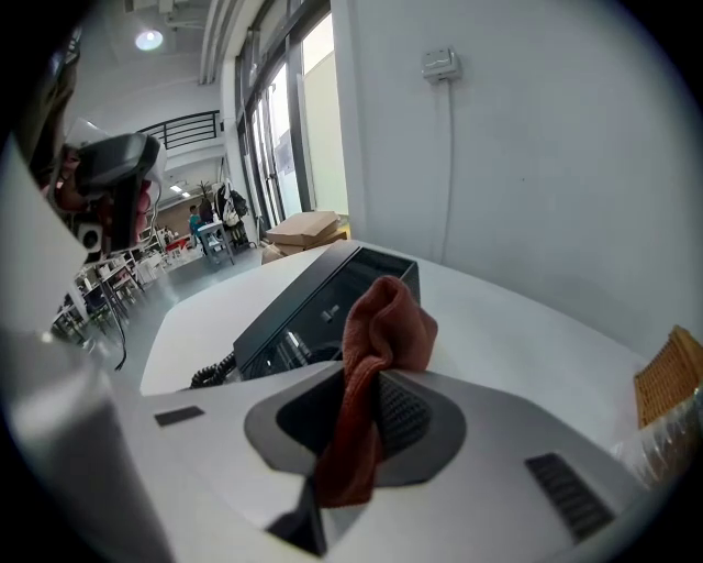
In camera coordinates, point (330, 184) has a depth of 1.125 meters.
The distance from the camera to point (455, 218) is 0.369 meters.
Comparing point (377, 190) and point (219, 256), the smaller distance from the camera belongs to point (377, 190).
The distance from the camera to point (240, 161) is 2.426 meters.
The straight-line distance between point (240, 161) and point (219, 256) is 1.908 meters.
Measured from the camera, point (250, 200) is 2.781 meters away.
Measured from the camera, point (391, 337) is 0.097 meters away.
